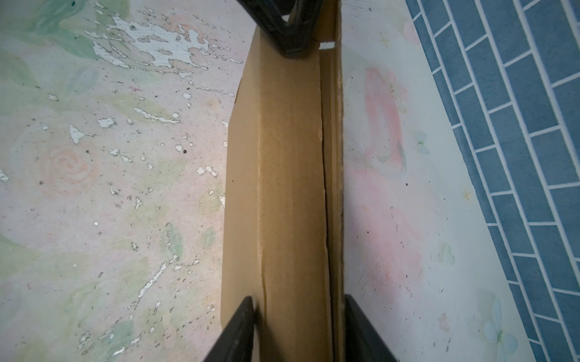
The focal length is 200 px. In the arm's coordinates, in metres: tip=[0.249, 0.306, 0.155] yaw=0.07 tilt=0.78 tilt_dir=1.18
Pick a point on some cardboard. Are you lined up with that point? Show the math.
Cardboard: at (282, 182)
Going straight down, the gripper lands at: (292, 306)
Error right in the image ≈ -0.012 m
Error up in the image ≈ 0.050 m
Image right, in the arm's axes = (cos(yaw), sin(yaw)) = (cos(0.07), sin(0.07)) = (0.998, 0.070)
Image up, in the arm's axes = (-sin(yaw), cos(yaw)) = (-0.070, 0.998)
Move = error right · image right + error up · image up = -0.012 · (0.998, 0.070) + 0.050 · (-0.070, 0.998) = (-0.015, 0.049) m
New position = tip + move = (0.249, 0.306) + (-0.015, 0.049) = (0.234, 0.355) m
Length of the move = √((-0.015)² + 0.049²) = 0.051 m
Lined up (within 0.02 m)? 0.051 ≥ 0.02, so no
